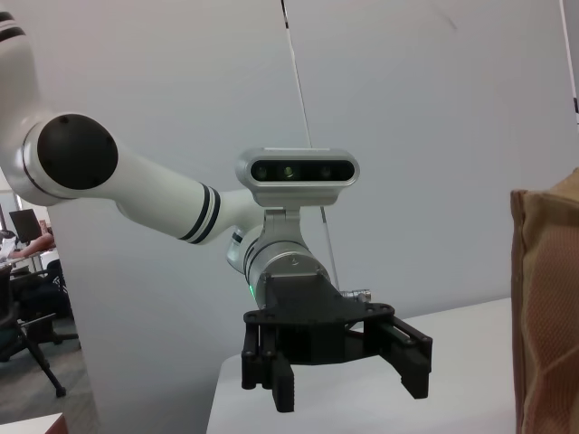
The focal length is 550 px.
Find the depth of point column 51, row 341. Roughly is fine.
4.40 m
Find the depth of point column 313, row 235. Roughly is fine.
0.86 m
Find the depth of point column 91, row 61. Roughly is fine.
0.80 m
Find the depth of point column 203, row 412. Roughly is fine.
0.89 m
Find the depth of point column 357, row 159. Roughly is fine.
0.84 m
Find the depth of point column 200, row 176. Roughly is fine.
0.83 m
